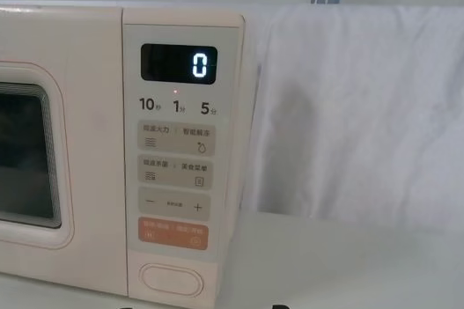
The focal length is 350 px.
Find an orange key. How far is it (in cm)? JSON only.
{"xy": [173, 234], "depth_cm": 28.5}
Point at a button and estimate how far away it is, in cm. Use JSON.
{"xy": [171, 280], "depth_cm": 30.4}
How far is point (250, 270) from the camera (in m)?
0.397
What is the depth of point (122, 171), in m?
0.273
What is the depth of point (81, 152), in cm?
27.6
